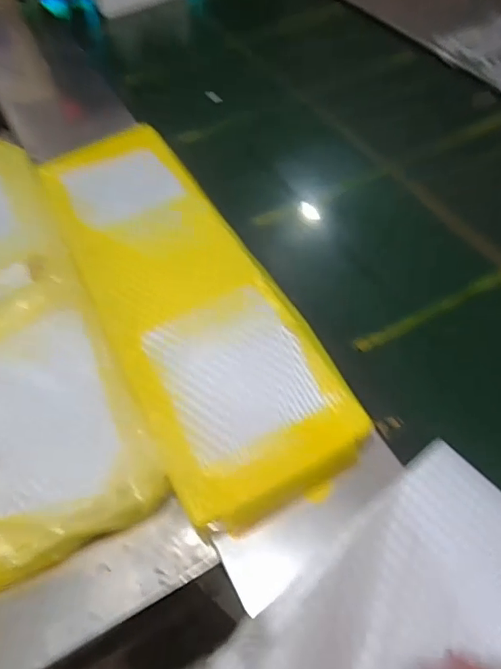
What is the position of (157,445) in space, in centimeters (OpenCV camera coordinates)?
(-12.7, 15.2, 69.2)

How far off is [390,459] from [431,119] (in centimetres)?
101.1

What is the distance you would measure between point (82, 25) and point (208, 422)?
6.311 feet

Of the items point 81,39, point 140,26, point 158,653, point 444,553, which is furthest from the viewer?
point 81,39

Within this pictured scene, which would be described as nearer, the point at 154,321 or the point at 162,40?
the point at 154,321

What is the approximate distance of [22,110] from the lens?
2.182 metres

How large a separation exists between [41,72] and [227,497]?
83.63 inches

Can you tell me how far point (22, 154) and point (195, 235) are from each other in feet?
1.962

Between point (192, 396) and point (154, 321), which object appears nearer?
point (192, 396)

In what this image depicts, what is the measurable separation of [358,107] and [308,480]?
115.4 centimetres

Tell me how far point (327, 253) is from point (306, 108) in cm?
67.5

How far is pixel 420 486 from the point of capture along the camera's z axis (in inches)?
25.30

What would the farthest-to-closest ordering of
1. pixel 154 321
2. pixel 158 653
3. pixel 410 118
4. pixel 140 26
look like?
pixel 140 26
pixel 410 118
pixel 158 653
pixel 154 321

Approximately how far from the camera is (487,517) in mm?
624

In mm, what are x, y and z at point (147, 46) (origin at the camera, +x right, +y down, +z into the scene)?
(-366, -1024, 1795)

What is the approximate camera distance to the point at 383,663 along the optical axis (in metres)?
0.530

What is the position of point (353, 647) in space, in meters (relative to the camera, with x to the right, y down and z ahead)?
(0.109, 0.332, 0.535)

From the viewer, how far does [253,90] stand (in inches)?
58.19

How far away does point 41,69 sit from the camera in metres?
2.075

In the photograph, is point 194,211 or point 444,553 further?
point 194,211

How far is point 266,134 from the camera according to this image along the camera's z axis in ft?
4.714

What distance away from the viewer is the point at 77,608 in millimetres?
665

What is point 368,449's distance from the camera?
0.712 metres
